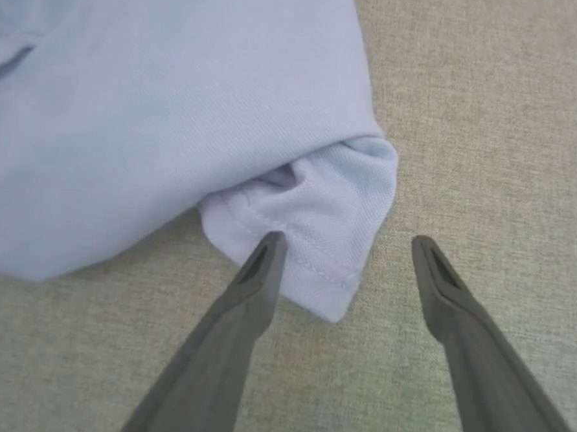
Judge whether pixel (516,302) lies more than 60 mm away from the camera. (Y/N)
Y
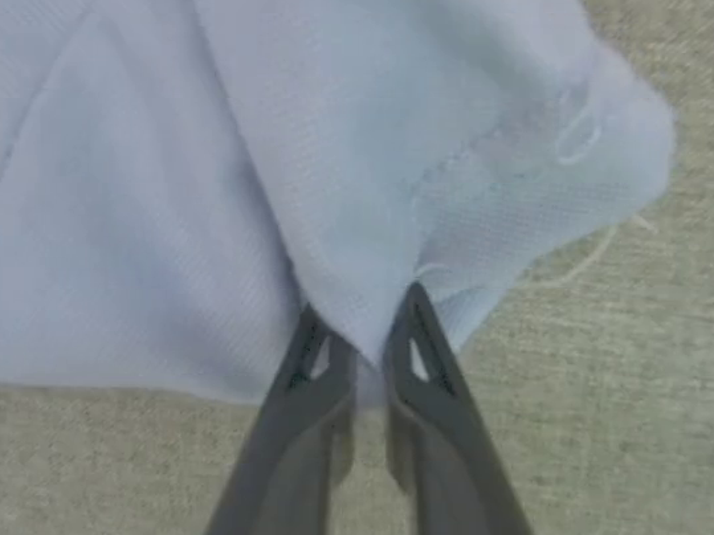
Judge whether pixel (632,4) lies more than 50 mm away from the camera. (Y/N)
Y
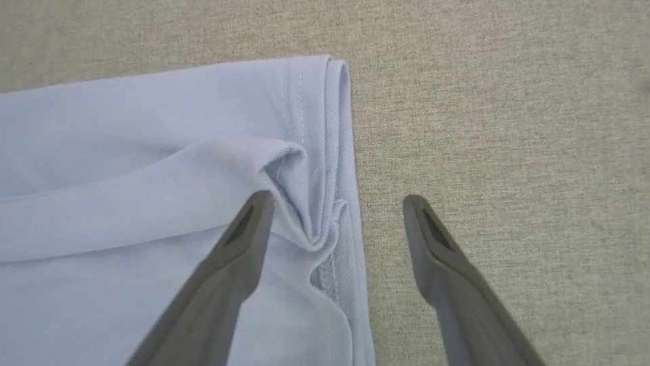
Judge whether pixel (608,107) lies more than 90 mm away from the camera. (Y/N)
Y
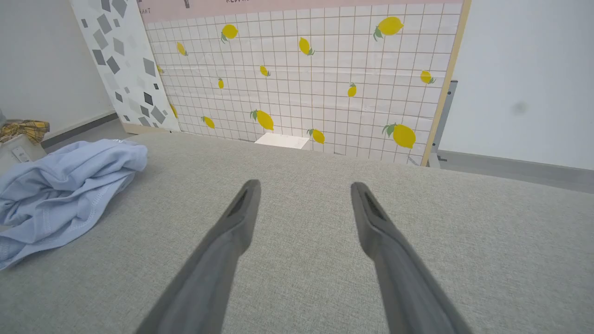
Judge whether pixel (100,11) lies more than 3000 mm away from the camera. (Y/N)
N
